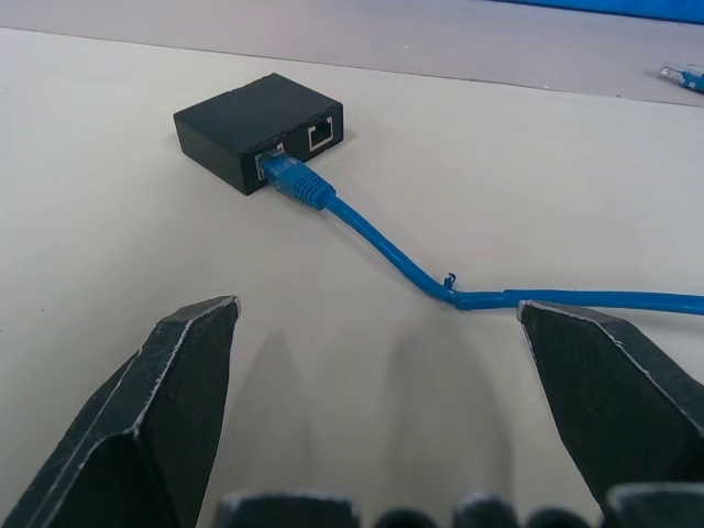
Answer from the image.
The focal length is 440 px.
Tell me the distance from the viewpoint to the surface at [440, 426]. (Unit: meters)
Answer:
~0.105 meters
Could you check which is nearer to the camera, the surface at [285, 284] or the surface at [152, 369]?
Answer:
the surface at [152, 369]
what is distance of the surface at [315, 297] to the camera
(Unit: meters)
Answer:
~0.131 meters
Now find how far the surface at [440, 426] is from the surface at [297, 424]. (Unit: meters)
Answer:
~0.034 meters
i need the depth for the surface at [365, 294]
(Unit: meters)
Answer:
~0.133 meters
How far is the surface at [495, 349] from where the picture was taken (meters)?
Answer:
~0.119 meters
